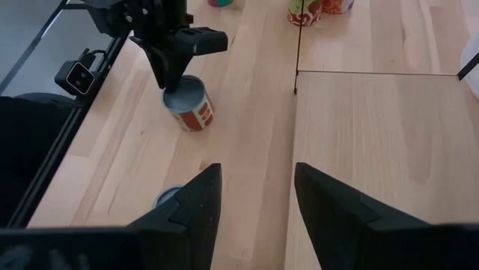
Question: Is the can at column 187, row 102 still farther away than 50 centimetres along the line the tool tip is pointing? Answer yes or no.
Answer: No

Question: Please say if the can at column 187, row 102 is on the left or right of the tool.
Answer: Left

